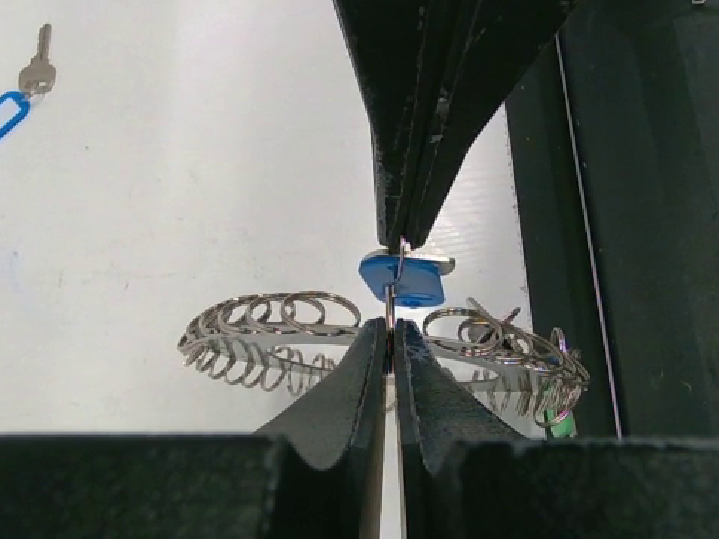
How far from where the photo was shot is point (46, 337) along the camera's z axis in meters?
0.34

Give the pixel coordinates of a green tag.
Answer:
(557, 420)

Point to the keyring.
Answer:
(268, 324)

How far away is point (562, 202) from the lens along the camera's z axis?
0.31 meters

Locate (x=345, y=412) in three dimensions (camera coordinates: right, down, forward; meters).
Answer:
(-0.002, 0.021, 0.088)

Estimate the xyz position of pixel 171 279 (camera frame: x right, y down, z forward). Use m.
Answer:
(-0.106, 0.006, 0.337)

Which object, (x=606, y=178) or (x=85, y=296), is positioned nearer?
(x=606, y=178)

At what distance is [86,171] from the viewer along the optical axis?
36.9 cm

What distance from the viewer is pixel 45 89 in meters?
0.39

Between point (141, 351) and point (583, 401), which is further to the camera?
point (141, 351)

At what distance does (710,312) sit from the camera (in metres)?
0.27

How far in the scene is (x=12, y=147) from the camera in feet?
1.26

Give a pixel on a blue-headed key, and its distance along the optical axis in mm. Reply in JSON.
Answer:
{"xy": [409, 279], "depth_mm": 164}

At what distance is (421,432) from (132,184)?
1.064 ft

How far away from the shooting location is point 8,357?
345 millimetres

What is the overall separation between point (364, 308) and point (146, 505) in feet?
0.91

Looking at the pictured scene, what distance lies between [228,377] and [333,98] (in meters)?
0.17

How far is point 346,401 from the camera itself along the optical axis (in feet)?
0.30

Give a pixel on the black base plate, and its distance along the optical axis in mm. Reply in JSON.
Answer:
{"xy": [691, 272], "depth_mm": 279}

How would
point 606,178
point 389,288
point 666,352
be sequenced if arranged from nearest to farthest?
point 389,288 → point 666,352 → point 606,178
